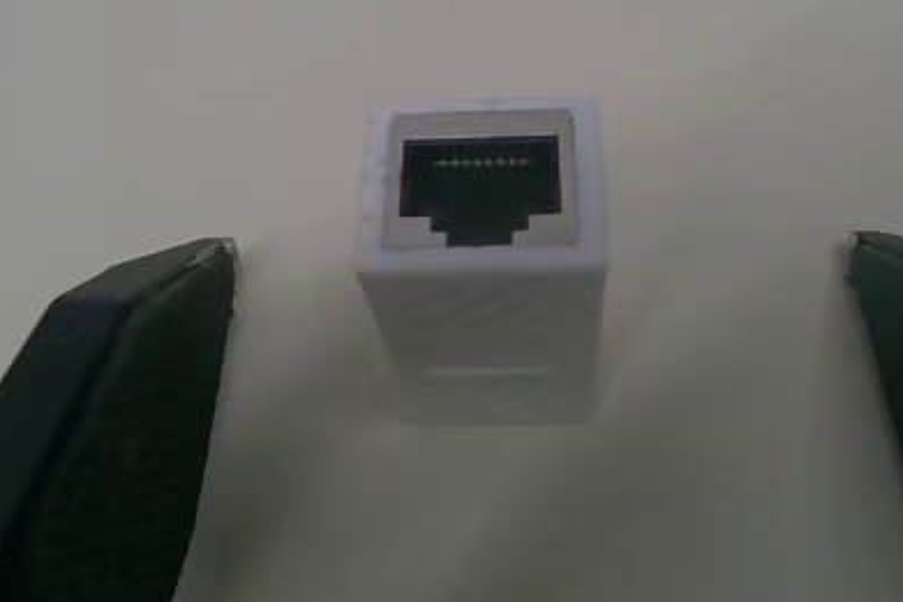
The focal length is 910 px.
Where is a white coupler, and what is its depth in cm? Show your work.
Pixel: (483, 261)
Edge pixels: (361, 262), (606, 262)
Span in the image = 606 - 361 = 245 px
Physical span: about 2.0 cm
Distance from the camera = focal length * physical span / span in the image = 910 * 2.0 / 245 = 7.4 cm
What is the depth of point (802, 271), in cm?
10.4
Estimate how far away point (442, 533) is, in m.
0.089
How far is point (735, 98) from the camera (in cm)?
11.9
